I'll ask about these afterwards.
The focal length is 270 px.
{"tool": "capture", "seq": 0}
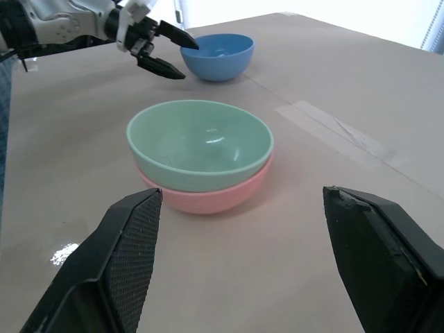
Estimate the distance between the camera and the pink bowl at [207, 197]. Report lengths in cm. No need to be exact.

23 cm from the camera.

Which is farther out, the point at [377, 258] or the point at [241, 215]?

The farther one is the point at [241, 215].

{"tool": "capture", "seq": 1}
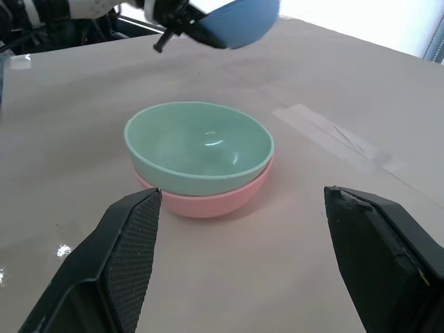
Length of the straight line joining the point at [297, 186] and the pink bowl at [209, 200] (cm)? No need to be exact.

Somewhere around 12 cm.

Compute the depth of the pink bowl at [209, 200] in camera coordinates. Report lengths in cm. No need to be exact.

Depth: 22 cm.

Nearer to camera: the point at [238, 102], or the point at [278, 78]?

It looks like the point at [238, 102] is nearer.

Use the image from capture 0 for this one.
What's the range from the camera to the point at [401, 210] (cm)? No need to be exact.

That's 7 cm.

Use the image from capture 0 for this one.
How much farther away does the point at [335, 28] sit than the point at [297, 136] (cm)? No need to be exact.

Looks like 41 cm.

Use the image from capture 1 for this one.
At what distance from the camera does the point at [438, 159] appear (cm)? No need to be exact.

It's 35 cm away.

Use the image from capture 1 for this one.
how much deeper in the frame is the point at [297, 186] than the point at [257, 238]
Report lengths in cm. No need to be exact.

Around 5 cm deeper.

